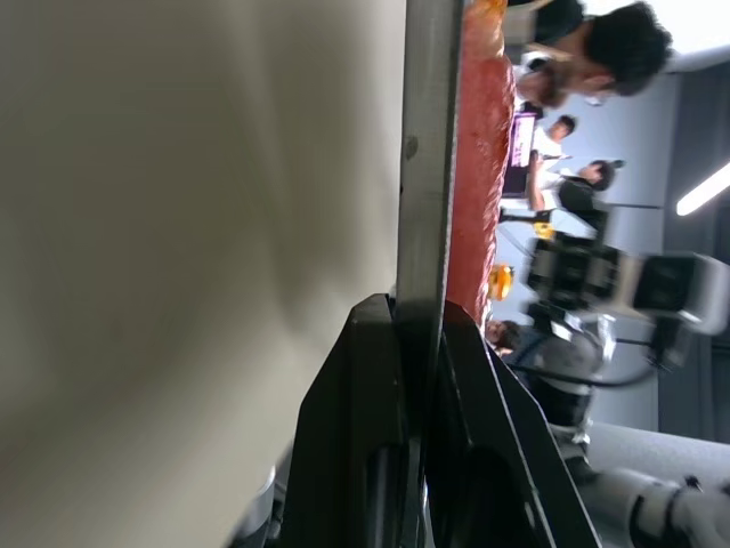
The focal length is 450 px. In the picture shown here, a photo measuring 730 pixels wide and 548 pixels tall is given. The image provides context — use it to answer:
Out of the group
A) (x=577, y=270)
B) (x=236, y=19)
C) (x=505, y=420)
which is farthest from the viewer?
(x=577, y=270)

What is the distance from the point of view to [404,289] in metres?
0.068

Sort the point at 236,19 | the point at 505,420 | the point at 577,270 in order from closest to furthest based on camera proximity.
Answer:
the point at 505,420, the point at 236,19, the point at 577,270

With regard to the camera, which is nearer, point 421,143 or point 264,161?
point 421,143

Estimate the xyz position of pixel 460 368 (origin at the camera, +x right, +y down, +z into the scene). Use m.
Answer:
(0.014, 0.014, 0.066)

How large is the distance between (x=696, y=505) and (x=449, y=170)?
0.387m

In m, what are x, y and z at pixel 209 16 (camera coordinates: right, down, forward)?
(-0.036, -0.060, 0.103)

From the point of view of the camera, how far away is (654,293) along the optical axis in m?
0.288

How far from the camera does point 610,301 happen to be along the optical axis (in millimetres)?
299

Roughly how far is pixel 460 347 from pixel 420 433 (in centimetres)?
1.5

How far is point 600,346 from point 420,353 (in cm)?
33.6

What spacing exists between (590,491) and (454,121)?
391 mm

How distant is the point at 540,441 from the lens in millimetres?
63

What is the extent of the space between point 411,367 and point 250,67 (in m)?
0.093

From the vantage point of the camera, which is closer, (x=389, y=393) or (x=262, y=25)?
(x=389, y=393)

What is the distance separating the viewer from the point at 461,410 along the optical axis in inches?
2.38

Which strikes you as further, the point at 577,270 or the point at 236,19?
the point at 577,270

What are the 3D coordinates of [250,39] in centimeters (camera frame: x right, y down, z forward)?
(-3.0, -6.2, 11.8)

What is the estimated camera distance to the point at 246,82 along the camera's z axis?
119mm

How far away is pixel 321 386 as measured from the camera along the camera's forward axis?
68 mm

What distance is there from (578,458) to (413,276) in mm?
386

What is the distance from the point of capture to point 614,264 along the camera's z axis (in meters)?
0.295

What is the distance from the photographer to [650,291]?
0.290 m
